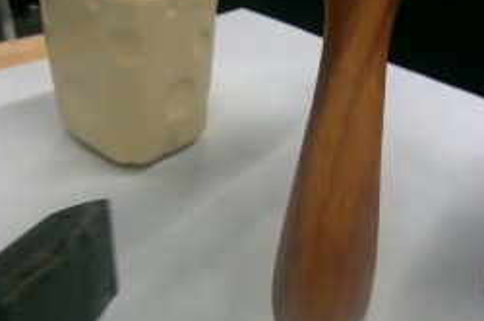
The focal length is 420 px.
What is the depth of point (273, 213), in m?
0.272
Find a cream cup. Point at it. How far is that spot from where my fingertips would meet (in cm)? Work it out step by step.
Where the fingertips would meet: pixel (299, 235), depth ≈ 11.4 cm
Cream cup: pixel (128, 62), depth ≈ 22.9 cm
Ahead = object depth − fingertip depth = 22.9 − 11.4 = 11.5 cm
Right of the fingertips ≈ -8.3 cm
Down from the fingertips ≈ -8.6 cm
Straight-line distance = √(ahead² + right² + down²) = √(11.5² + (-8.3)² + (-8.6)²) = 16.6 cm
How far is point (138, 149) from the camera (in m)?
0.268
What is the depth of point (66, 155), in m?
0.283
